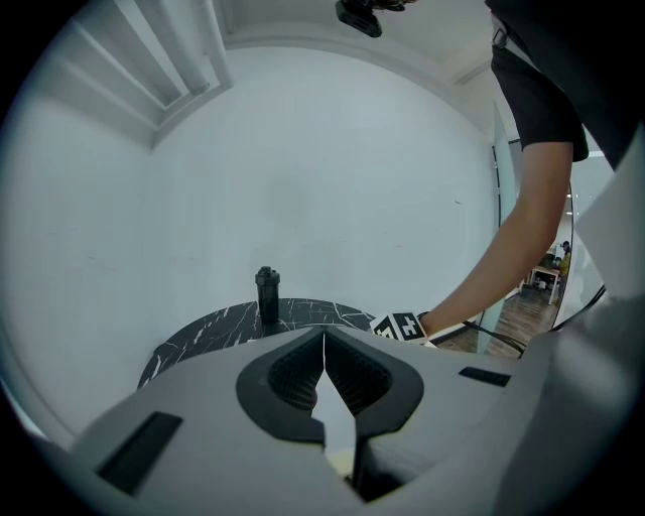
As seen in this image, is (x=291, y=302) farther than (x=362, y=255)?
No

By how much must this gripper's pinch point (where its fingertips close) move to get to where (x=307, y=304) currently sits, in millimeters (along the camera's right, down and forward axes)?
(-85, 189, 612)

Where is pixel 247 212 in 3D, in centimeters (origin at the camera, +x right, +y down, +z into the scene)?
(-42.1, -24.0, 77.5)

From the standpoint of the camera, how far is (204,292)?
0.788 meters

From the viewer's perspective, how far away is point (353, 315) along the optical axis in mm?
639

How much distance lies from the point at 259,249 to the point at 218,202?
36.6 centimetres

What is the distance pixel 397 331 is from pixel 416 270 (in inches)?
40.16

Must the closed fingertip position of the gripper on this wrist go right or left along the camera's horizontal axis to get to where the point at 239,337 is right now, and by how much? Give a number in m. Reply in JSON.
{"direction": "left", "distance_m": 0.297}

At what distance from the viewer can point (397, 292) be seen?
1.045 meters

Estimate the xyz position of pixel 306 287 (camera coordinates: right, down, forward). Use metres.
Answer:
(-0.101, 0.195, 0.900)

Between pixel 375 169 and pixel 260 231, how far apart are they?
800 millimetres

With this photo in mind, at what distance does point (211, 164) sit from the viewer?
690mm

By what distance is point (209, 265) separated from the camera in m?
0.775

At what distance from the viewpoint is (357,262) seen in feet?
3.085

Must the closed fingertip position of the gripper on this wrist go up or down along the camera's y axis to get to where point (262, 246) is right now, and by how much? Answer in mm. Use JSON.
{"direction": "up", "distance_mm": 104}

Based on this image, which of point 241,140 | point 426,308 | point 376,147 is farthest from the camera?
point 426,308

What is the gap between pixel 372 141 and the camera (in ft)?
2.750

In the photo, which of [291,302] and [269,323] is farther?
[291,302]

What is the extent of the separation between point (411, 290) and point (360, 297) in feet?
1.474

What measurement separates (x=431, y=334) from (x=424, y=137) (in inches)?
56.16

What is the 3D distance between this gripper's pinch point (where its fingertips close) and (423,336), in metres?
0.222

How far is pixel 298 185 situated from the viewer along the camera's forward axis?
2.640 feet

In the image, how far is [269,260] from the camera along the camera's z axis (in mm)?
837

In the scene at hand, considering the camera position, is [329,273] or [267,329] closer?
[267,329]

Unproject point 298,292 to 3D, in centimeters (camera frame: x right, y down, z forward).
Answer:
(-14.9, 22.6, 89.5)

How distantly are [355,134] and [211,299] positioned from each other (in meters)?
1.382

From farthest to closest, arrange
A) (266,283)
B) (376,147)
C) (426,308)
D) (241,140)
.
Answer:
(426,308) > (376,147) > (241,140) > (266,283)
